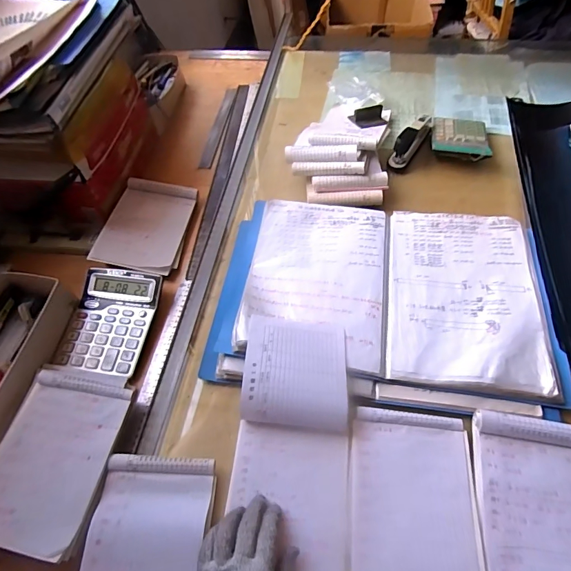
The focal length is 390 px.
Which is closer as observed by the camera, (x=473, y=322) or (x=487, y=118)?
(x=473, y=322)

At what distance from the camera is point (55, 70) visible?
572 millimetres

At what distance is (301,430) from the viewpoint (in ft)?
1.672

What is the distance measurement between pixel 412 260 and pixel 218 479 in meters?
0.431

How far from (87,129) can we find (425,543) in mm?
757

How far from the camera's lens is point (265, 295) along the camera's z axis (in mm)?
603

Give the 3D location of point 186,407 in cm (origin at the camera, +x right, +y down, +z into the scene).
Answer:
(-13.8, 17.0, 54.3)

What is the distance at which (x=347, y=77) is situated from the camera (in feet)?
3.075

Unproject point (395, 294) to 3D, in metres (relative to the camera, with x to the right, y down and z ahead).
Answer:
(0.169, 0.014, 0.598)

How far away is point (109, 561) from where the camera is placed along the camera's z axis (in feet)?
1.420

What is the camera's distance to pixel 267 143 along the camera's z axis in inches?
33.82

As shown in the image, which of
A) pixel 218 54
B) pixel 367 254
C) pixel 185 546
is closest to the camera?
pixel 185 546

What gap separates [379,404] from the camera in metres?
0.513

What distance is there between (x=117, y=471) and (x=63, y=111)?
0.501m

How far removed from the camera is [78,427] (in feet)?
1.638

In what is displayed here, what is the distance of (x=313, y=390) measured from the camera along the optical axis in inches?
19.54

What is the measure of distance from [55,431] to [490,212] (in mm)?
787

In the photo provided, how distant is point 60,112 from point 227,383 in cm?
45.6

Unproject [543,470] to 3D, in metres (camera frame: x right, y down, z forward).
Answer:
(0.306, 0.220, 0.463)

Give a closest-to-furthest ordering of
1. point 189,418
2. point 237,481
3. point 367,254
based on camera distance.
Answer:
1. point 237,481
2. point 189,418
3. point 367,254

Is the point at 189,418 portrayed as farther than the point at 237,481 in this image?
Yes

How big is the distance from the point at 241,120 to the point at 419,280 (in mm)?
565

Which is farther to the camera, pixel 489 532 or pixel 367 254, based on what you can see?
pixel 367 254
